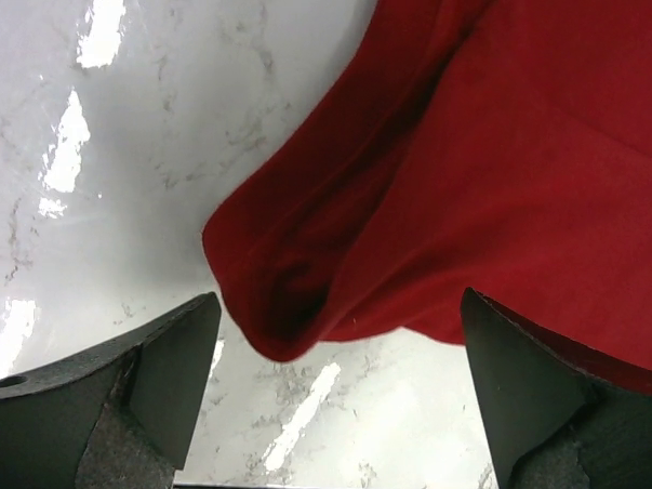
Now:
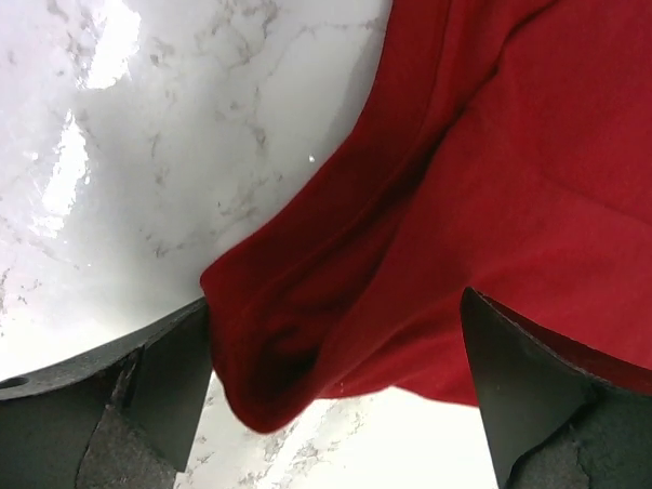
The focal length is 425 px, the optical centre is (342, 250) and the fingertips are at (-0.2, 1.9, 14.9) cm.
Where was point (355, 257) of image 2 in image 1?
[363, 188]
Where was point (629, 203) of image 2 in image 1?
[640, 138]
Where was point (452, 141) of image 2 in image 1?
[458, 64]
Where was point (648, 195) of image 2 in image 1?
out of view
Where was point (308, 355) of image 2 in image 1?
[318, 294]
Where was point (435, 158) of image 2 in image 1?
[441, 80]
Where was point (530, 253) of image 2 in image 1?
[538, 187]
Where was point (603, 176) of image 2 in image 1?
[610, 108]
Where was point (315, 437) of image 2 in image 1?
[325, 381]
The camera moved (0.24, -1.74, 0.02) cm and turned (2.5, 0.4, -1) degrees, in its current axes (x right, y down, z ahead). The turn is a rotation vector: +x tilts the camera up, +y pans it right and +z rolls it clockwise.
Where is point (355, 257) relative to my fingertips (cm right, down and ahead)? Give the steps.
Match in image 1: (363, 188)
Lens distortion: small
Corrected for the turn = (363, 188) rotated by (-2.5, -0.4, 1) degrees = (361, 207)
Parallax in y = 207 - 257 = -50 px
Pixels from centre = 207 - 250 = -43 px
Depth = (focal length × move down - pixels from centre × move ahead) / parallax = (425 × (-1.74) - (-43) × 0.02) / (-50) = (-739.5 - (-0.86)) / (-50) = -738.64 / (-50) = 14.8 cm
Right of the camera = (x - centre x) × depth / focal length = (355 - 342) × 14.8 / 425 = 0.5 cm
Down from the camera = (y - centre y) × depth / focal length = (257 - 250) × 14.8 / 425 = 0.2 cm
Offset = (right, down, depth) - fingertips = (0.5, 0.2, 14.8) - (-0.2, 1.9, 14.9) = (0.7, -1.7, -0.1) cm
Is that point where the fingertips would close? maybe
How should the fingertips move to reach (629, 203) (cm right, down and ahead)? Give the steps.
Match in image 1: (640, 138)
Lens distortion: small
Corrected for the turn = (640, 138) rotated by (-2.5, -0.4, 1) degrees = (634, 163)
Parallax in y = 163 - 203 = -40 px
Pixels from centre = 163 - 250 = -87 px
Depth = (focal length × move down - pixels from centre × move ahead) / parallax = (425 × (-1.74) - (-87) × 0.02) / (-40) = (-739.5 - (-1.74)) / (-40) = -737.76 / (-40) = 18.4 cm
Right of the camera ≈ 12.6 cm
Down from the camera ≈ -2.1 cm
Offset = (right, down, depth) - fingertips = (12.6, -2.1, 18.4) - (-0.2, 1.9, 14.9) = (12.8, -4.0, 3.5) cm
Is that point where the fingertips would close? no
